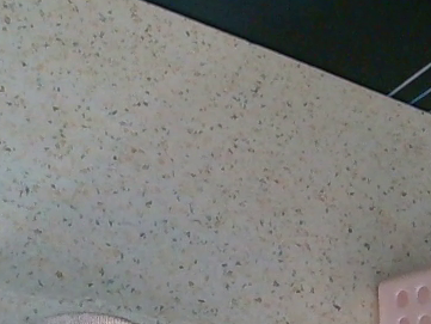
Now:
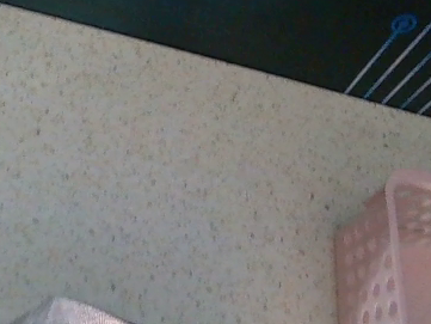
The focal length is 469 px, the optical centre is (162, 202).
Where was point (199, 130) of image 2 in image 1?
[212, 132]
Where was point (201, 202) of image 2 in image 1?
[211, 234]
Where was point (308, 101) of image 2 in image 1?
[346, 101]
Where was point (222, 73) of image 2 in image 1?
[243, 55]
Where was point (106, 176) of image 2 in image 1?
[84, 191]
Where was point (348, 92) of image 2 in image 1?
[392, 95]
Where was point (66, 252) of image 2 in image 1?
[21, 305]
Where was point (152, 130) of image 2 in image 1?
[149, 128]
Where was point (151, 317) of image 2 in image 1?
out of view
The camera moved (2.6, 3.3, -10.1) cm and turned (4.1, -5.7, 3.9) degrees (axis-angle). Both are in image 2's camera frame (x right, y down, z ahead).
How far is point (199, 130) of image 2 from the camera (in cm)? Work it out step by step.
In image 1: (212, 132)
Lens distortion: small
Corrected for the turn = (212, 132) rotated by (-4.1, 5.7, -3.9) degrees = (255, 160)
Disparity in x = 255 - 199 = 56 px
Pixels from centre = 255 - 162 = 93 px
Depth = (focal length * move right - pixels from centre * move ahead) / disparity = (469 * 2.6 - 93 * (-10.1)) / 56 = (1219.4 - (-939.3)) / 56 = 2158.7 / 56 = 38.5 cm
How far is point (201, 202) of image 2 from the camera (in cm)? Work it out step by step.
In image 1: (211, 234)
Lens distortion: small
Corrected for the turn = (211, 234) rotated by (-4.1, 5.7, -3.9) degrees = (263, 264)
Disparity in x = 263 - 201 = 62 px
Pixels from centre = 263 - 162 = 101 px
Depth = (focal length * move right - pixels from centre * move ahead) / disparity = (469 * 2.6 - 101 * (-10.1)) / 62 = (1219.4 - (-1020.1)) / 62 = 2239.5 / 62 = 36.1 cm
